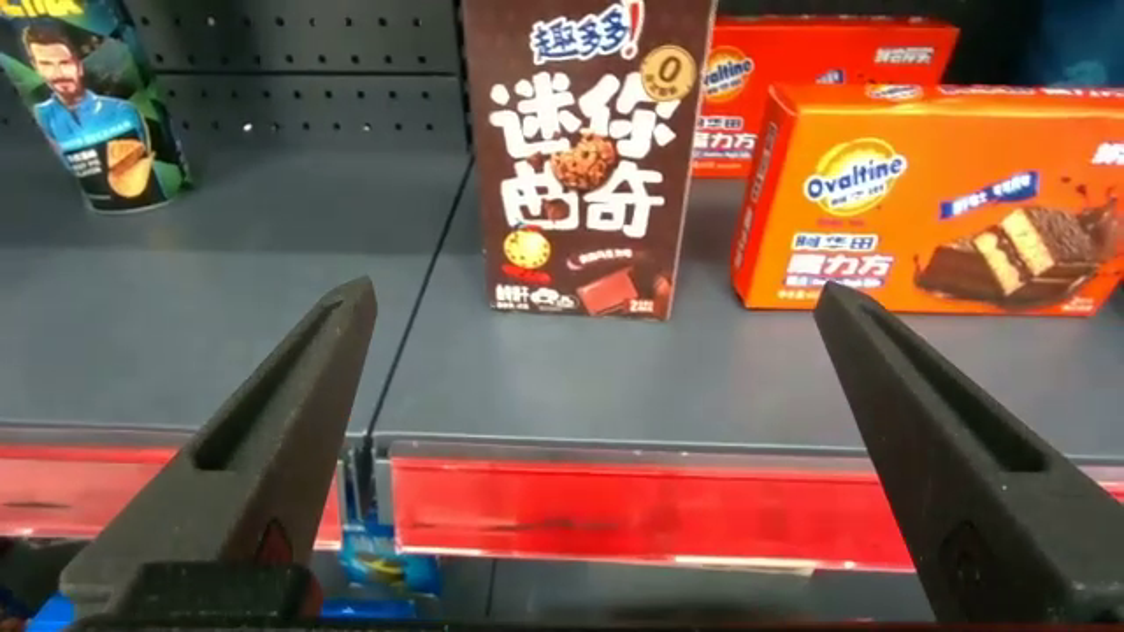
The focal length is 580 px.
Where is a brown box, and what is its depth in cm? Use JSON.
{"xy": [583, 64], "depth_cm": 21.0}
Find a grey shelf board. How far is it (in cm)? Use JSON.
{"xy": [510, 378], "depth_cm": 24.4}
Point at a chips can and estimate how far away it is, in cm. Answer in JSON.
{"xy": [72, 58], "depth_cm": 30.3}
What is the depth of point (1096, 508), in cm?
7.3
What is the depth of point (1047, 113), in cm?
23.0
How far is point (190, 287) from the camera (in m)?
0.29
